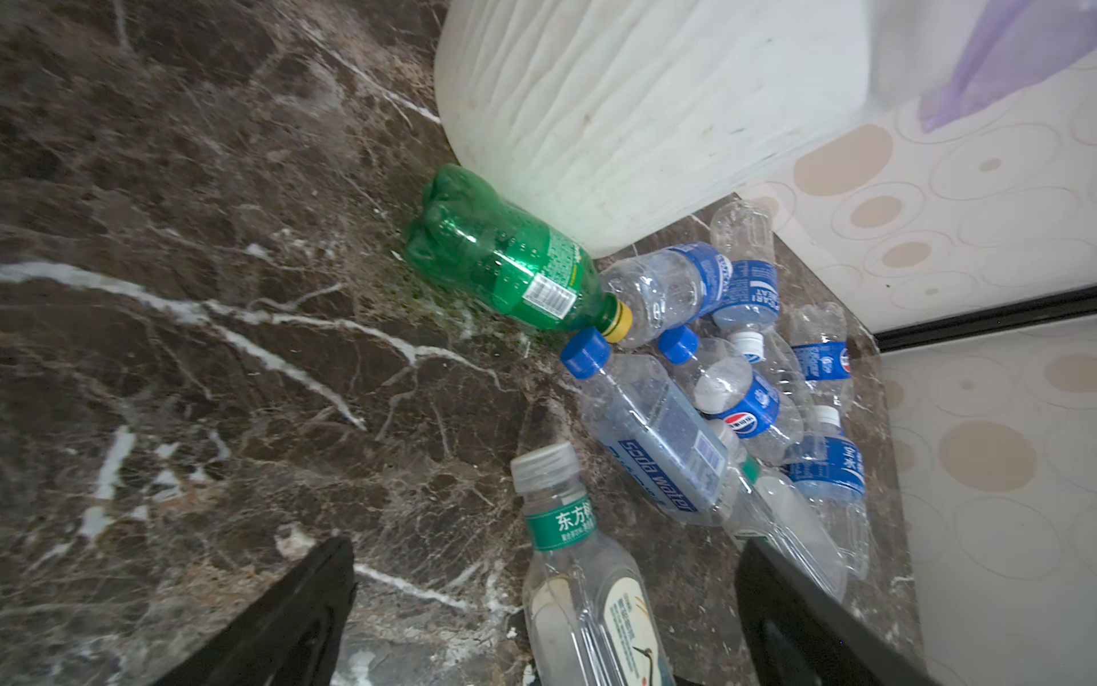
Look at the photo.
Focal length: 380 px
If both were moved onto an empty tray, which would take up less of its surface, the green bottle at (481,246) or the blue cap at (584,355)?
the blue cap
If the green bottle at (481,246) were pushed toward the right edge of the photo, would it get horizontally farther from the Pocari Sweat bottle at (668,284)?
no
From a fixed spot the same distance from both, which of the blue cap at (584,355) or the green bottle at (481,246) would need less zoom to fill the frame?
the green bottle
